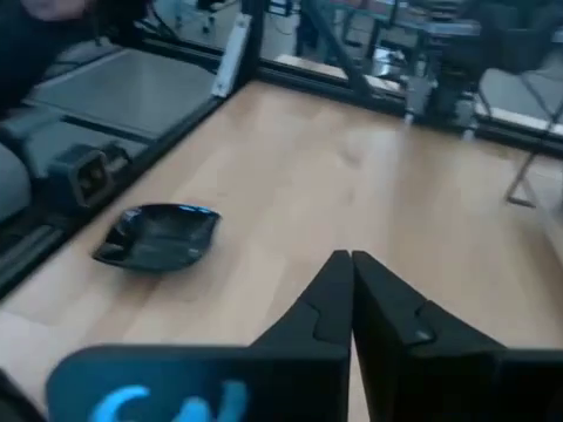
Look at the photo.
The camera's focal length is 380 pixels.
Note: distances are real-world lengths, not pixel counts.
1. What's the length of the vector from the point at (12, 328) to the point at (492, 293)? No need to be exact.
~42 cm.
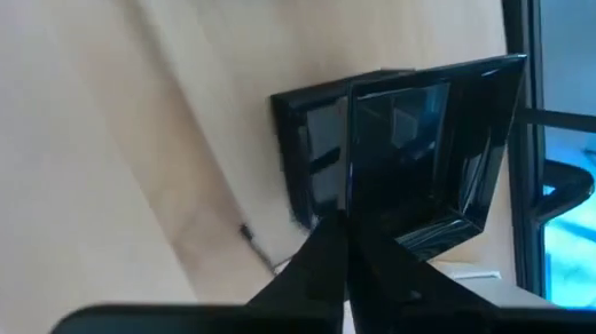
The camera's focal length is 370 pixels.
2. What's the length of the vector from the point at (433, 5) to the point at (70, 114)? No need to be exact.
~20 cm.
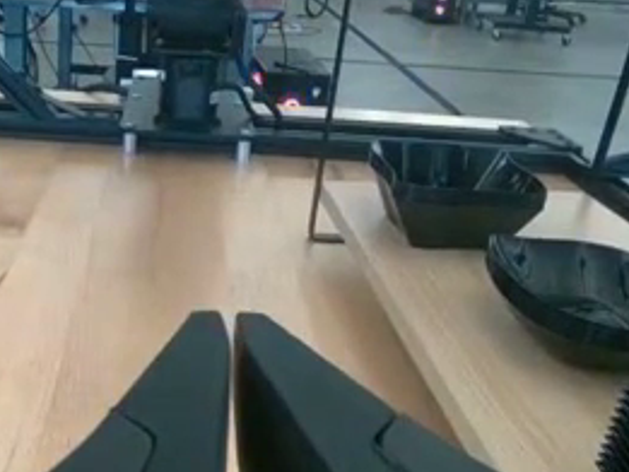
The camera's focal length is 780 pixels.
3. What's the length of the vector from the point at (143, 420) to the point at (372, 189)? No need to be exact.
~57 cm.
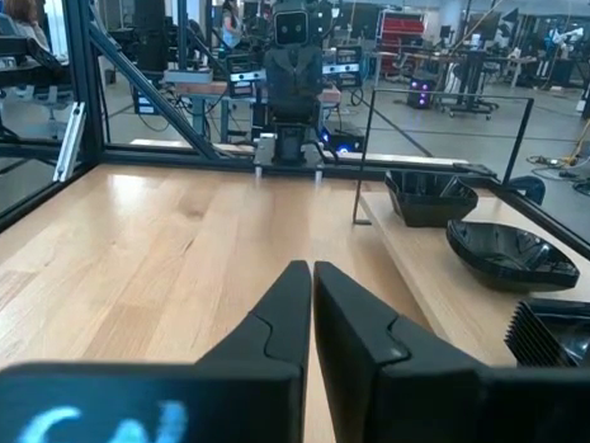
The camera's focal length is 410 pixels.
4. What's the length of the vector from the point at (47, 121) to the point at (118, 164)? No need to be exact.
~17 cm.
